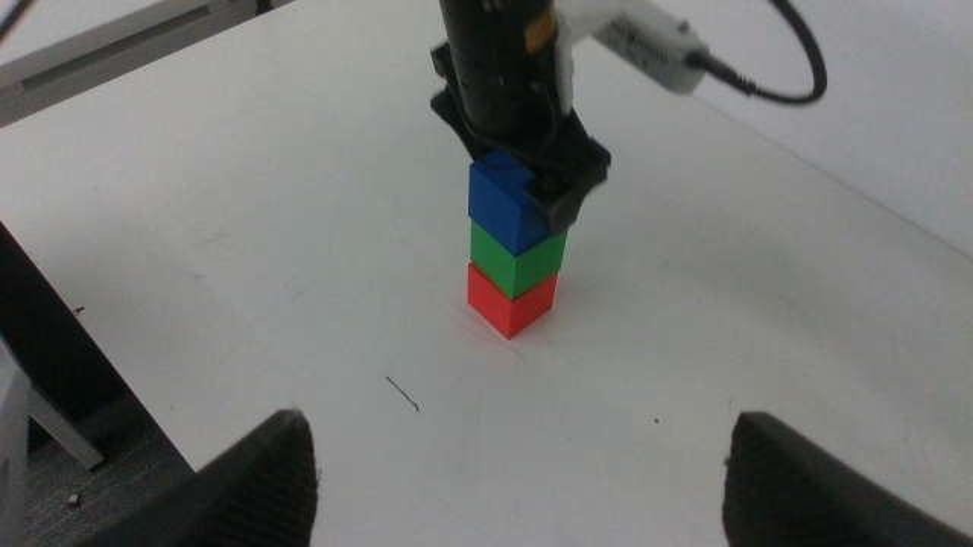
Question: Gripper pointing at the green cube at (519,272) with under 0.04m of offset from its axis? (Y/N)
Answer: N

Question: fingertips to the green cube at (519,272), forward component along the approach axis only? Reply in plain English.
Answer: The forward offset of the green cube at (519,272) from the gripper's fingertips along the gripper's pointing direction is 34.5cm.

